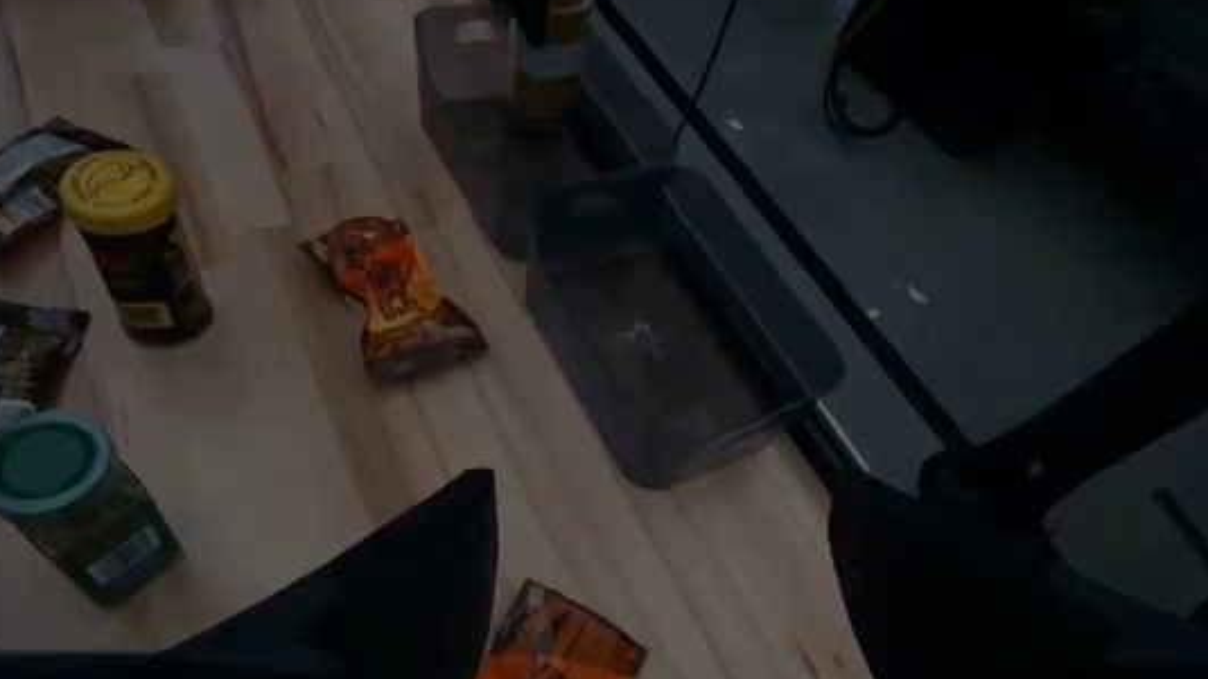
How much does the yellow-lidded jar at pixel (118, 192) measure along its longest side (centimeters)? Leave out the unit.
11
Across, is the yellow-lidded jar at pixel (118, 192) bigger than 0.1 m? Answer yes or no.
No
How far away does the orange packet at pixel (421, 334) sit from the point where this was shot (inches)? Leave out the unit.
18
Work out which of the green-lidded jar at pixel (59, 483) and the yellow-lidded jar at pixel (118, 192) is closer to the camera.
green-lidded jar
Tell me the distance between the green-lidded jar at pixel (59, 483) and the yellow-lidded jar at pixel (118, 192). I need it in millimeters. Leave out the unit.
155
